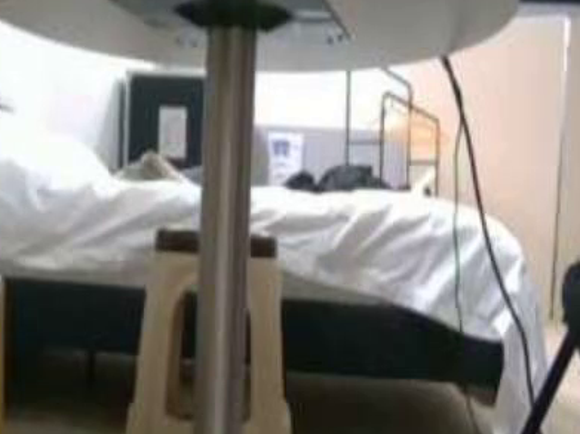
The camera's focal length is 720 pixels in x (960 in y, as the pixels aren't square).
Distance from point (97, 258) to point (436, 279), in cm?
Answer: 103 centimetres.
What's the depth to point (76, 196), in cm?
Answer: 216 centimetres.
Camera distance of point (301, 325), in cm?
Answer: 227 centimetres.
Say whether point (445, 322) is located less than 100 centimetres from the camera that shot this.
Answer: No.
I'd like the distance from the camera to point (91, 304). [cm]
Answer: 219 centimetres.
I want to know how far point (436, 279) is from the camera. [cm]
Answer: 221 centimetres.
Next, the distance between point (301, 325) and point (445, 322). [cm]
Answer: 43 centimetres.
Tell me how far into the scene point (114, 227) sits, measured from the camera. [cm]
Answer: 216 centimetres.
